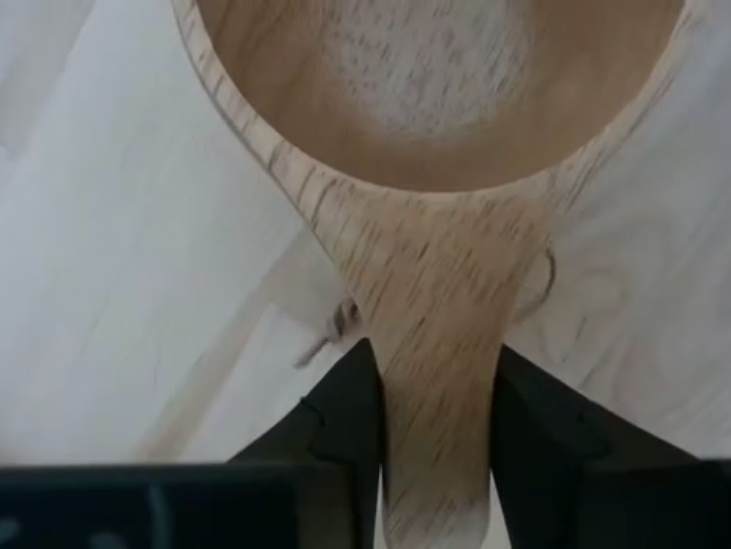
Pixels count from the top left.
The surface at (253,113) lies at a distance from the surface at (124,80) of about 9 cm.
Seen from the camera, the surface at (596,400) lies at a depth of 14 cm.
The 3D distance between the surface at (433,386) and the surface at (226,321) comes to 9 cm.
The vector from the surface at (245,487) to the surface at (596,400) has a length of 13 cm.
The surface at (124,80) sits 14 cm from the camera.
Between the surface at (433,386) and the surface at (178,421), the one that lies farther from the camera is the surface at (178,421).
